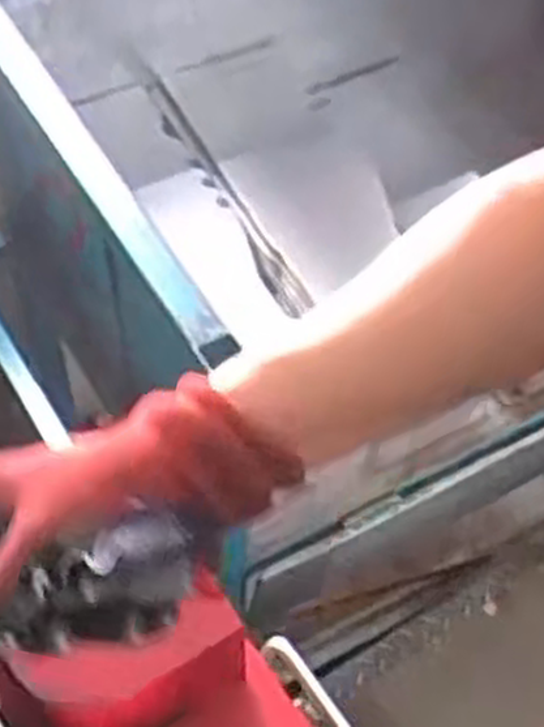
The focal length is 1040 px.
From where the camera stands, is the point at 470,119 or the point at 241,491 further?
the point at 470,119

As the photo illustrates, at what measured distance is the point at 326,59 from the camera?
1.654 meters

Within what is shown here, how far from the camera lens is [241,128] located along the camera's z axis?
168.0 centimetres

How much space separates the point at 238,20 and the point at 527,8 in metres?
0.437

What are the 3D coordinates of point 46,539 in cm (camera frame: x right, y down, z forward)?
(-8.4, 6.5, 38.2)

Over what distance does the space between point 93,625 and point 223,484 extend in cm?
7.7

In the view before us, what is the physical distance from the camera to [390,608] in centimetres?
182.6

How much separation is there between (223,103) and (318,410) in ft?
4.269

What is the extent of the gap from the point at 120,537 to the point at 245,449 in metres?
0.059

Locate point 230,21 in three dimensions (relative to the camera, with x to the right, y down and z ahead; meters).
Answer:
(-0.059, -0.468, 1.563)

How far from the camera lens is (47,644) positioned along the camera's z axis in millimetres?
394

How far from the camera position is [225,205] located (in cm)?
144.5

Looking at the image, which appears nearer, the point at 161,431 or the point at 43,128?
the point at 161,431

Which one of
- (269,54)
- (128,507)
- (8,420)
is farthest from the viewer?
(8,420)

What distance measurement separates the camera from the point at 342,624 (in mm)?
1825

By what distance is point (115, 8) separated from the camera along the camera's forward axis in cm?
146.7

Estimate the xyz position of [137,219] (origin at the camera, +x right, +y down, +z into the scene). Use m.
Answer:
(-0.131, -0.135, 1.051)

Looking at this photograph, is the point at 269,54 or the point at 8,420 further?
the point at 8,420

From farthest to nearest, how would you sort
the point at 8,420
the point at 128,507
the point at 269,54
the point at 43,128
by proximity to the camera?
the point at 8,420 > the point at 269,54 > the point at 43,128 > the point at 128,507

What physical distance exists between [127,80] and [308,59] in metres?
0.276

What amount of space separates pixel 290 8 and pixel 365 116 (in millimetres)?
206

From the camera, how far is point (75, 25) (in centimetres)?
145.9

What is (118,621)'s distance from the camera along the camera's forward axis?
0.405 meters
